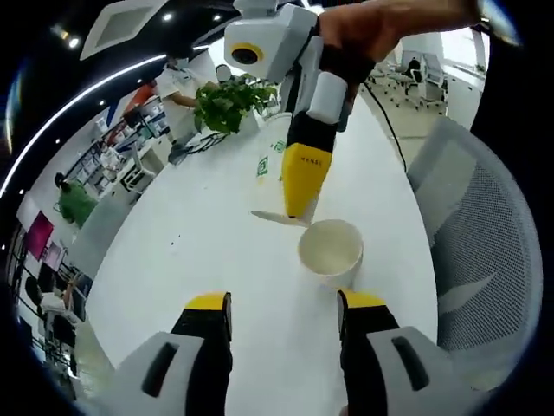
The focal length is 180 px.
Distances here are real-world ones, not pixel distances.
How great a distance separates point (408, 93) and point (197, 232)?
4.14m

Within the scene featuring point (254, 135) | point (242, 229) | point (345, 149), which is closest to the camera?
point (242, 229)

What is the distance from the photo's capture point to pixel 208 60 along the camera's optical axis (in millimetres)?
3837

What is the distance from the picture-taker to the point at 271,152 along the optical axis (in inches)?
5.54

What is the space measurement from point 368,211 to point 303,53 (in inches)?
12.03

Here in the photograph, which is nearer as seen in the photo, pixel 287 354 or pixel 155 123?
pixel 287 354

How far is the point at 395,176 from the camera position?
1.218ft

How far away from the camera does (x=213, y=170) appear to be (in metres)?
0.67

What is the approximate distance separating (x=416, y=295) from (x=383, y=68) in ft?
15.11

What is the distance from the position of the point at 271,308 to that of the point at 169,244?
1.203 ft

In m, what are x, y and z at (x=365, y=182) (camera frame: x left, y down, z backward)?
(-0.193, -0.060, -0.389)

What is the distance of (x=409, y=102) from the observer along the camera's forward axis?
2.32 meters

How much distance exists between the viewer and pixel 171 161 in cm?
88.3

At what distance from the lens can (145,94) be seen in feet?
11.47

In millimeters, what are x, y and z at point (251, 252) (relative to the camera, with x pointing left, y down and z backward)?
(61, 88, -356)

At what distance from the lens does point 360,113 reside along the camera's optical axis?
2.134 ft

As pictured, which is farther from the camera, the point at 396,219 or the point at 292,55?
the point at 396,219
